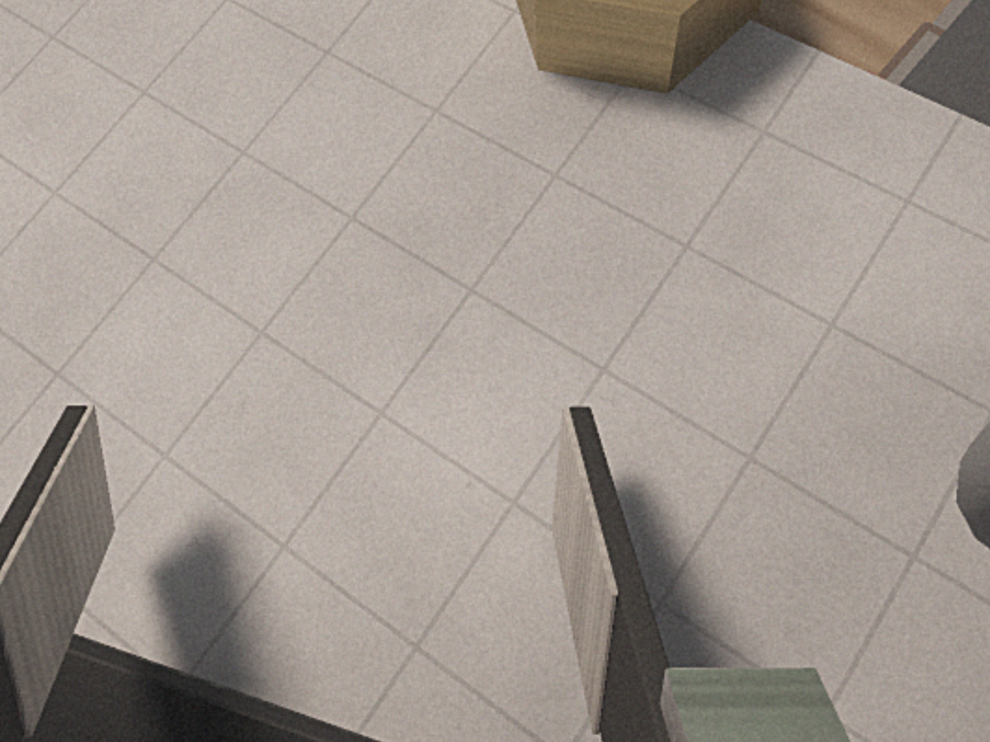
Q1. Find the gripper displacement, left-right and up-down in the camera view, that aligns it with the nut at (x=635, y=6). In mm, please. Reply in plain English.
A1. Shift it 45 mm to the right and 54 mm up.

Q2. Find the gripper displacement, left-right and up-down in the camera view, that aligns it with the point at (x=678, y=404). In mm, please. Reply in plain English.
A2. Shift it 50 mm to the right and 2 mm up.

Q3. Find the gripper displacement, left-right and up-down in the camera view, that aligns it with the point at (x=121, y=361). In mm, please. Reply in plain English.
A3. Shift it 36 mm to the left and 1 mm up.

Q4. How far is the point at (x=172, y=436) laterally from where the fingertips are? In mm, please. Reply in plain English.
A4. Approximately 26 mm to the left.

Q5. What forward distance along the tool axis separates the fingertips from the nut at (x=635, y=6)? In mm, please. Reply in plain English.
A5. 41 mm from the fingertips.

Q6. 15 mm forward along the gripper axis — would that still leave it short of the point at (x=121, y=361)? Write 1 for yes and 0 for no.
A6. 1

